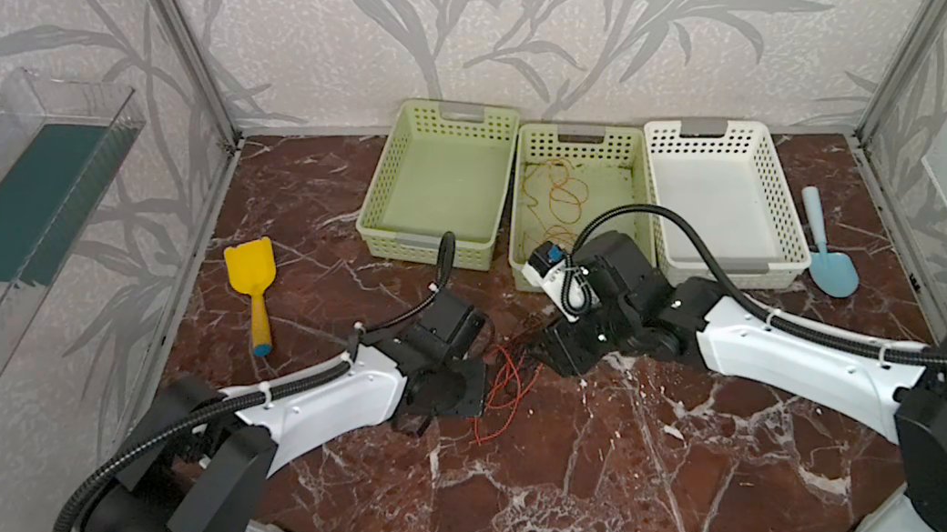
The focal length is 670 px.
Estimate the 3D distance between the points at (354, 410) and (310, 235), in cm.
56.7
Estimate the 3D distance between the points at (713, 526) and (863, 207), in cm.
61.0
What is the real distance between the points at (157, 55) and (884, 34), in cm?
118.6
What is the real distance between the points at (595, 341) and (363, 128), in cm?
70.7
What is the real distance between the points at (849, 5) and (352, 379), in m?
0.966
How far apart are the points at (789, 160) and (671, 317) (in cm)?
70.3
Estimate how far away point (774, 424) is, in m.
0.896
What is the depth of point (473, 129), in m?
1.195
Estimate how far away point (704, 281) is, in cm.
65.1
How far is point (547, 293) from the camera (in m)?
0.778
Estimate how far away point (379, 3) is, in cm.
107.1
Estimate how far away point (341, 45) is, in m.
1.135
